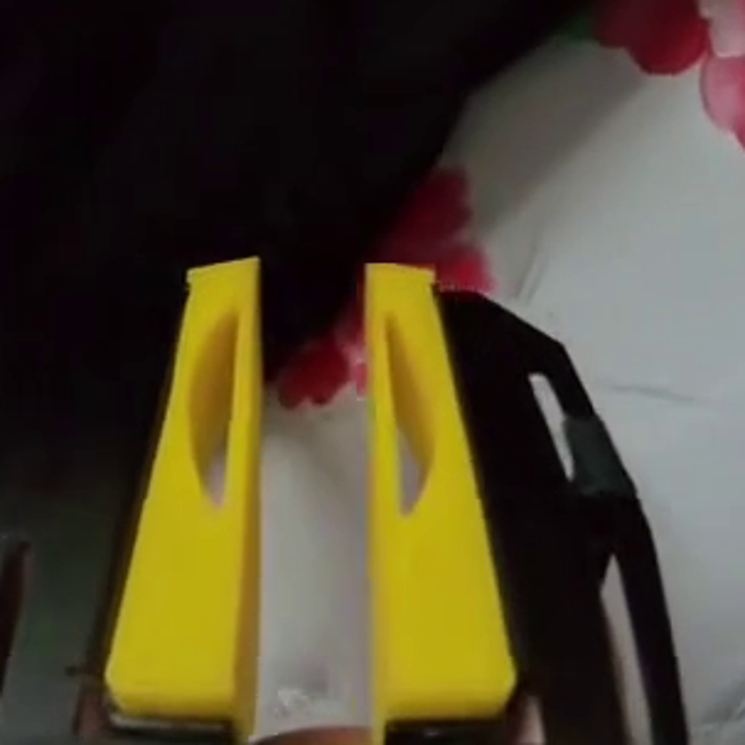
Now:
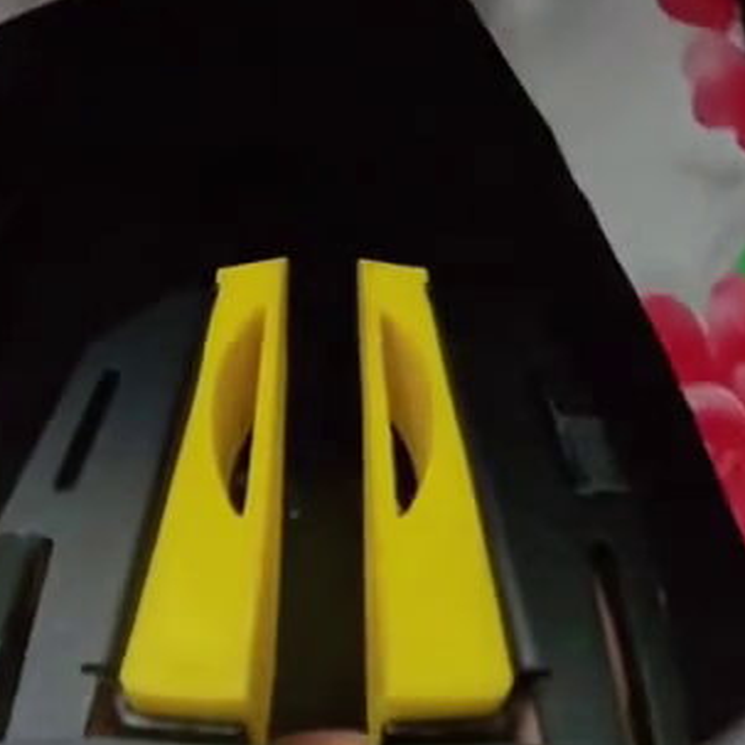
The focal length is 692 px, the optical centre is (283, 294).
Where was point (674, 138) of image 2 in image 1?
out of view
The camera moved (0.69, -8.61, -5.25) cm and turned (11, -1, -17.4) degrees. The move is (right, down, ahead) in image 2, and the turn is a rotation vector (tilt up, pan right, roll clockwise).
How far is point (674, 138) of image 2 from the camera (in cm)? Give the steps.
Match in image 1: out of view, so can't triangulate
Estimated depth ≈ 28.0 cm
